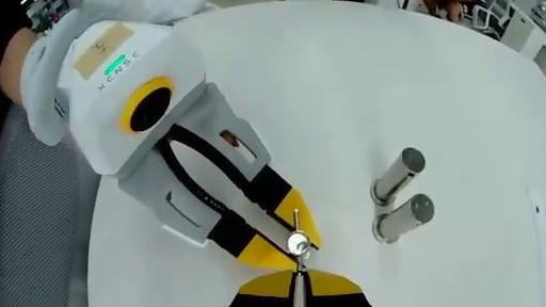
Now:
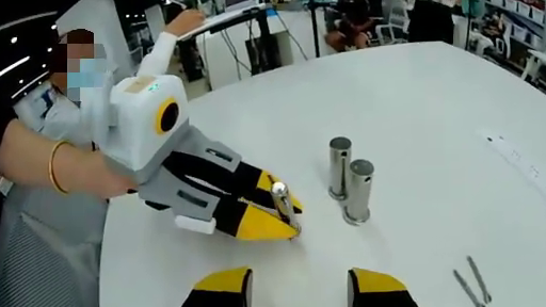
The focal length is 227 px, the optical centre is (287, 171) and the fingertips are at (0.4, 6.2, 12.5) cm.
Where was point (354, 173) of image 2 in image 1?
[412, 211]
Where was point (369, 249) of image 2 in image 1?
[380, 272]
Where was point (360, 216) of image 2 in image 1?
[388, 237]
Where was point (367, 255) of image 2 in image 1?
[373, 279]
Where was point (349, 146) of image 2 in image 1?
[419, 169]
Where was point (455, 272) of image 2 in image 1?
out of view
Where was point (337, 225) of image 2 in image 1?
[362, 233]
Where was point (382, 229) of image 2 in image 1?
[402, 258]
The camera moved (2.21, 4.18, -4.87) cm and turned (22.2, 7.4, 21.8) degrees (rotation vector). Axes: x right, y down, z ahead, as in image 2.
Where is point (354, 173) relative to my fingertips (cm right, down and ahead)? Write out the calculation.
Same point in image 1: (412, 211)
Lens distortion: large, but it has little effect on this depth
With the camera's turn undone = (412, 211) rotated by (-22.2, -7.4, -21.8) degrees = (410, 255)
Parallax in y = 255 - 173 = 82 px
Pixels from centre = 255 - 171 = 84 px
Depth = (focal length * move down - pixels from centre * move ahead) / parallax = (227 * 4.18 - 84 * (-4.87)) / 82 = (948.86 - (-409.08)) / 82 = 1357.94 / 82 = 16.6 cm
Right of the camera ~ 5.1 cm
Down from the camera ~ 0.2 cm
Offset = (right, down, depth) - fingertips = (5.1, 0.2, 16.6) - (0.4, 6.2, 12.5) = (4.7, -6.0, 4.1) cm
Between the fingers? no
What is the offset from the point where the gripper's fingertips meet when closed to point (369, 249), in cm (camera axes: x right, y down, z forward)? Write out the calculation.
Same point in image 1: (380, 272)
Lens distortion: large, but it has little effect on this depth
With the camera's turn undone = (380, 272) rotated by (-22.2, -7.4, -21.8) degrees = (421, 341)
Parallax in y = 341 - 249 = 92 px
Pixels from centre = 341 - 171 = 170 px
Depth = (focal length * move down - pixels from centre * move ahead) / parallax = (227 * 4.18 - 170 * (-4.87)) / 92 = (948.86 - (-827.9)) / 92 = 1776.76 / 92 = 19.3 cm
Right of the camera ~ 7.6 cm
Down from the camera ~ 7.3 cm
Offset = (right, down, depth) - fingertips = (7.6, 7.3, 19.3) - (0.4, 6.2, 12.5) = (7.2, 1.1, 6.8) cm
Between the fingers? no
